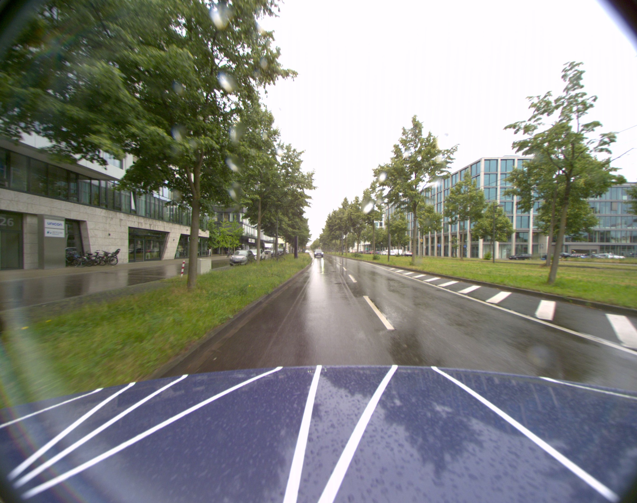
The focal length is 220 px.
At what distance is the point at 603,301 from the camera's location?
565cm

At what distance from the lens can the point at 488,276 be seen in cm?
1103

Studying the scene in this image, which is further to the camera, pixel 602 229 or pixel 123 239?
pixel 602 229

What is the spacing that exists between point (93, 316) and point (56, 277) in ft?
38.4

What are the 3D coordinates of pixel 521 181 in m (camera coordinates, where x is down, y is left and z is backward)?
(-6.05, -16.80, -18.60)

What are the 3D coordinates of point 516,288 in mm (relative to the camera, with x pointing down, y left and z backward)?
(1174, -6678, -7573)

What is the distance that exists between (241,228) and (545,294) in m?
54.0

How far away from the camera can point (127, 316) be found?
4.61 meters

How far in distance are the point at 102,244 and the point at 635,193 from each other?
46.1m

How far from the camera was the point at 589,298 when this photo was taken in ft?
19.7

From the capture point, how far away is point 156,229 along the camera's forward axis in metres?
24.7

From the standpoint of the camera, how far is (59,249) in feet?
47.4

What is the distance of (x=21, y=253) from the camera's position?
13471mm

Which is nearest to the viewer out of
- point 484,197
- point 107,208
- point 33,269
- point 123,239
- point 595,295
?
point 595,295

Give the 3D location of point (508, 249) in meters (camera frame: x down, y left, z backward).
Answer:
(-1.21, -47.82, -56.75)

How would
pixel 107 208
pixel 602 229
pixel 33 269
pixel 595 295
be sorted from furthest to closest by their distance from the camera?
pixel 602 229, pixel 107 208, pixel 33 269, pixel 595 295

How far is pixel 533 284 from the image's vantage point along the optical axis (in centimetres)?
829

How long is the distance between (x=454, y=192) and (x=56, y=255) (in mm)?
36489

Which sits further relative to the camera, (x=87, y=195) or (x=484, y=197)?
(x=484, y=197)

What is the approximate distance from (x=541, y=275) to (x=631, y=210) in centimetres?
1980

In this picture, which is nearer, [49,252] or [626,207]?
[49,252]

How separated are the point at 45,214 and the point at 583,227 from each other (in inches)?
1998

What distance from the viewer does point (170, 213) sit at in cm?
2770
